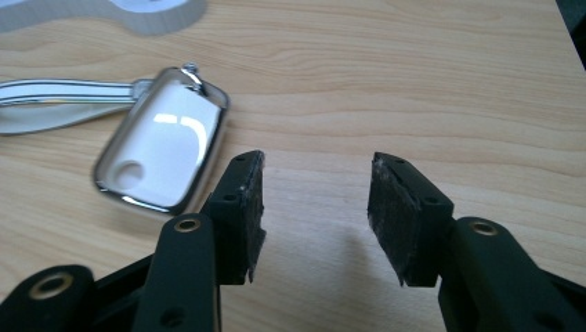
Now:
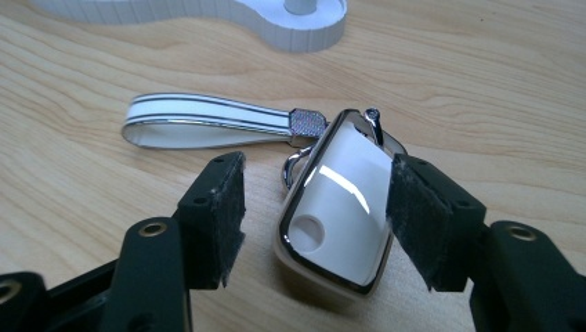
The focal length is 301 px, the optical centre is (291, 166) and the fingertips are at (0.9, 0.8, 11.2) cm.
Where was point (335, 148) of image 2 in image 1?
[158, 103]
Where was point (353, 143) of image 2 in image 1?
[177, 97]
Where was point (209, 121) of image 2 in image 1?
[50, 99]
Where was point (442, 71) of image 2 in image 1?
[292, 29]
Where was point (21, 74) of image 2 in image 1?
out of view
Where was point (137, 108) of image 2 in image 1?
out of view
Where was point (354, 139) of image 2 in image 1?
[178, 93]
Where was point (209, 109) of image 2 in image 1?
[50, 90]
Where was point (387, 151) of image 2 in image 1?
[213, 100]
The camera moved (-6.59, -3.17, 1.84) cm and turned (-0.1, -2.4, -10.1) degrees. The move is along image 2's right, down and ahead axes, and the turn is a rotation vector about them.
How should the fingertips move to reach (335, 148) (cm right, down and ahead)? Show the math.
Match in image 1: (158, 103)
Lens distortion: small
With the camera's turn undone = (158, 103) rotated by (0.1, 2.4, 10.1) degrees = (186, 83)
Shift in x = 186 - 335 = -149 px
Pixels from centre = 186 - 291 = -105 px
Depth = (focal length * move right - pixels from centre * move ahead) / shift = (301 * (-6.59) - (-105) * 1.84) / (-149) = (-1983.59 - (-193.2)) / (-149) = -1790.39 / (-149) = 12.0 cm
Right of the camera = (x - centre x) * depth / focal length = (335 - 291) * 12.0 / 301 = 1.8 cm
Down from the camera = (y - centre y) * depth / focal length = (148 - 166) * 12.0 / 301 = -0.7 cm
Offset = (right, down, depth) - fingertips = (1.8, -0.7, 12.0) - (0.9, 0.8, 11.2) = (0.9, -1.5, 0.8) cm
Between the fingers? maybe
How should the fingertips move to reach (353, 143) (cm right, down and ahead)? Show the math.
Match in image 1: (177, 97)
Lens distortion: small
With the camera's turn undone = (177, 97) rotated by (0.1, 2.4, 10.1) degrees = (205, 80)
Shift in x = 205 - 353 = -148 px
Pixels from centre = 205 - 291 = -86 px
Depth = (focal length * move right - pixels from centre * move ahead) / shift = (301 * (-6.59) - (-86) * 1.84) / (-148) = (-1983.59 - (-158.24)) / (-148) = -1825.35 / (-148) = 12.3 cm
Right of the camera = (x - centre x) * depth / focal length = (353 - 291) * 12.3 / 301 = 2.5 cm
Down from the camera = (y - centre y) * depth / focal length = (143 - 166) * 12.3 / 301 = -0.9 cm
Offset = (right, down, depth) - fingertips = (2.5, -0.9, 12.3) - (0.9, 0.8, 11.2) = (1.6, -1.7, 1.1) cm
Between the fingers? no
